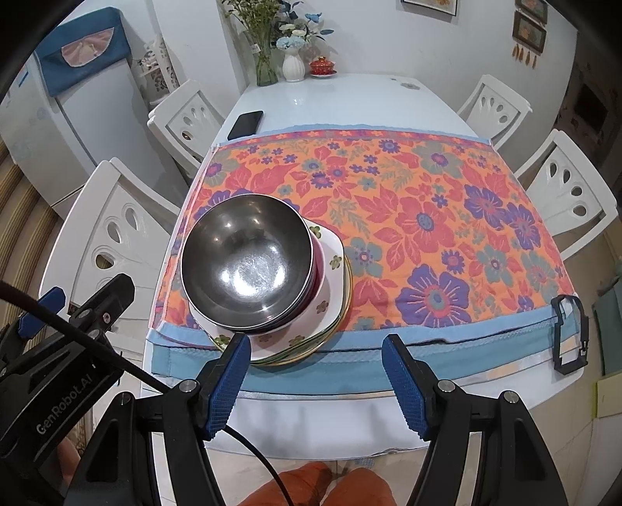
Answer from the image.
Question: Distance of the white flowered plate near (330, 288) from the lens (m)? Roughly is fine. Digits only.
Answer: 0.26

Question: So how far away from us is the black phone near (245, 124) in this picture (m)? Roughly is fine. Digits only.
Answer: 0.56

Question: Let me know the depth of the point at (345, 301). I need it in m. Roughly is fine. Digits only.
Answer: 0.26

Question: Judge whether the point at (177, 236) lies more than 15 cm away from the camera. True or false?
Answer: True.

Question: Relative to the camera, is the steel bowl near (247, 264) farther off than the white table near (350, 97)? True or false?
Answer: False.

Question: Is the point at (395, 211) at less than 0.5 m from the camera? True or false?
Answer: True.

